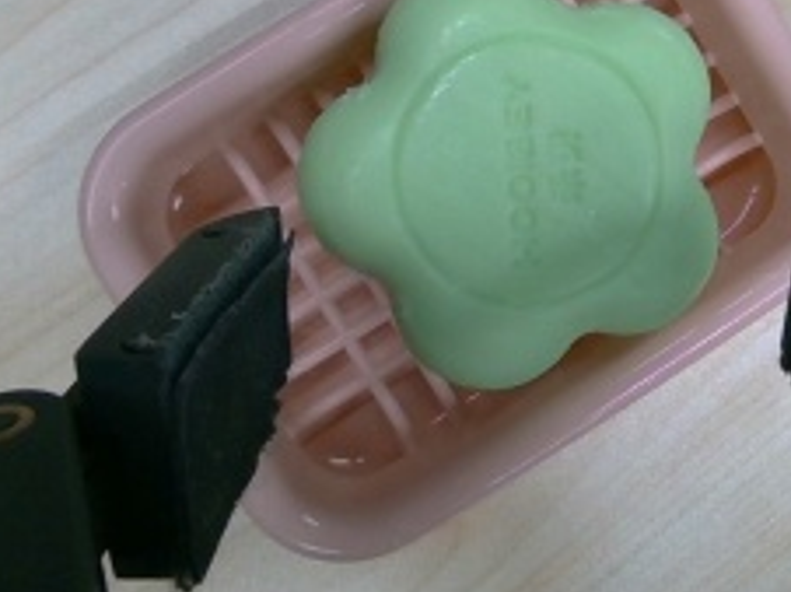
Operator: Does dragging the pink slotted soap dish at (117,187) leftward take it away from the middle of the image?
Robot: yes
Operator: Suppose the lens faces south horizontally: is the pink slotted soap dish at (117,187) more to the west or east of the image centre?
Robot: east
